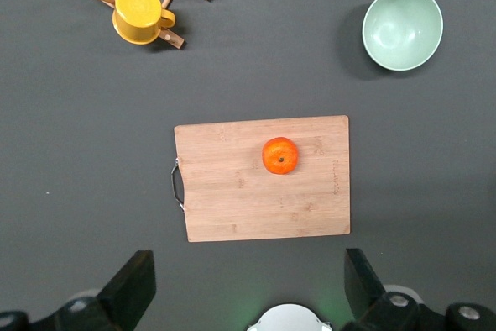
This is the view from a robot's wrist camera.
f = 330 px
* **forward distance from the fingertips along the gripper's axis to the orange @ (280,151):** 41 centimetres
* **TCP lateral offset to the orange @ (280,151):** right by 3 centimetres
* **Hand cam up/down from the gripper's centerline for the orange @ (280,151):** up
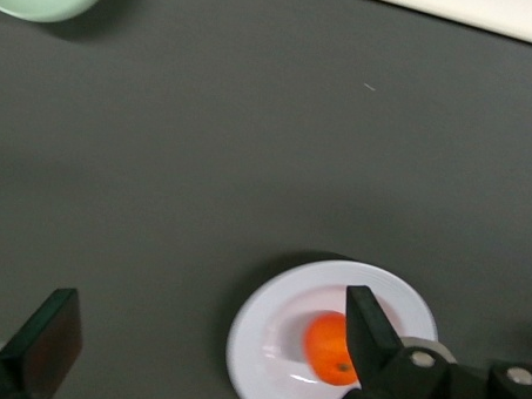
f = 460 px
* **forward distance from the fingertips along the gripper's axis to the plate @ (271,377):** 31 centimetres
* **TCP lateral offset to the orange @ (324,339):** right by 9 centimetres
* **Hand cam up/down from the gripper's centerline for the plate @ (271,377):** down
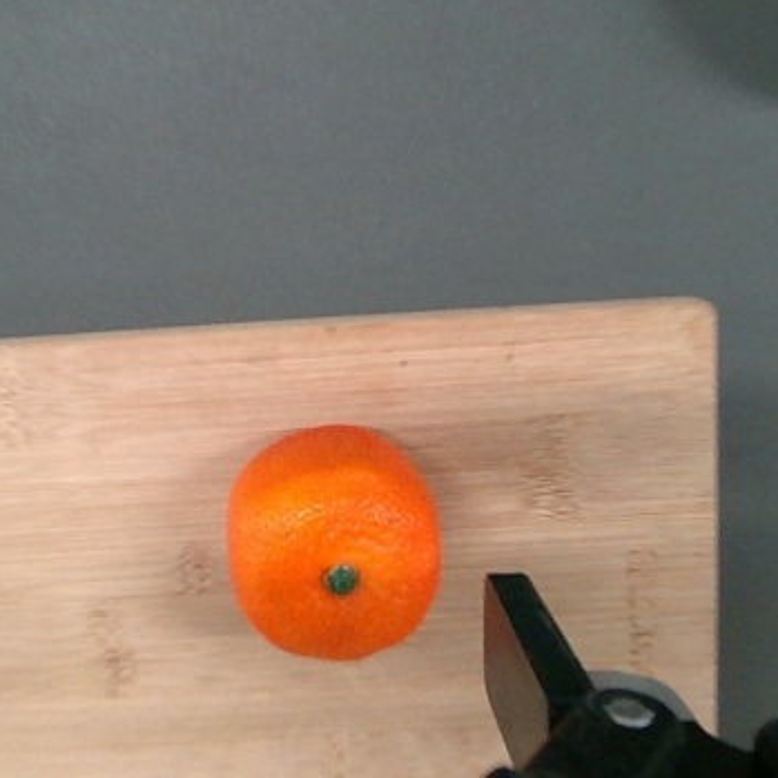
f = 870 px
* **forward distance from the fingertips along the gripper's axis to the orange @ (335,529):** 8 centimetres
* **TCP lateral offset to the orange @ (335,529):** right by 2 centimetres
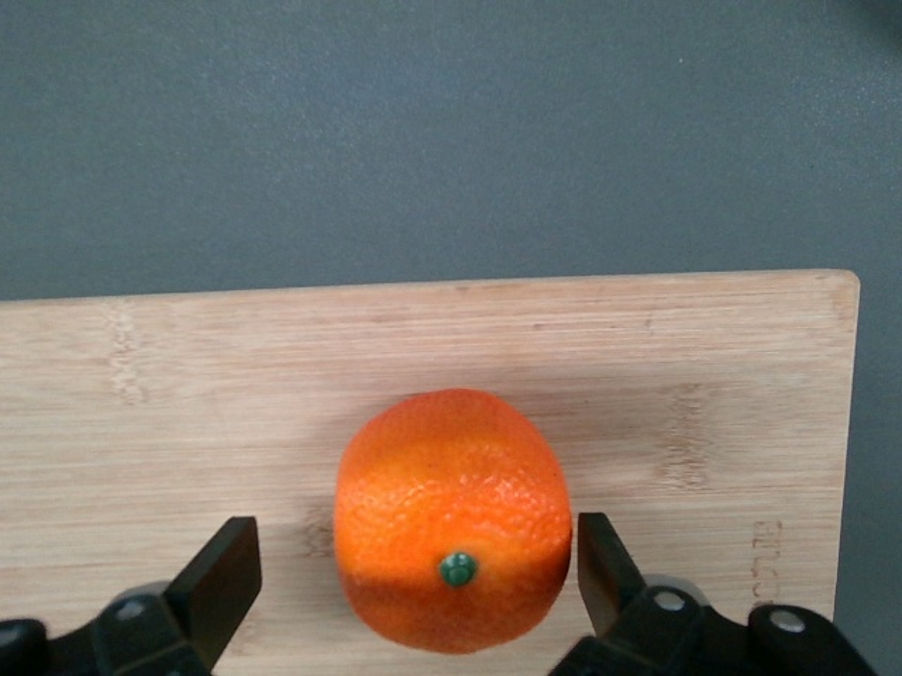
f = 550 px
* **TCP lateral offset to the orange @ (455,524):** right by 1 centimetre
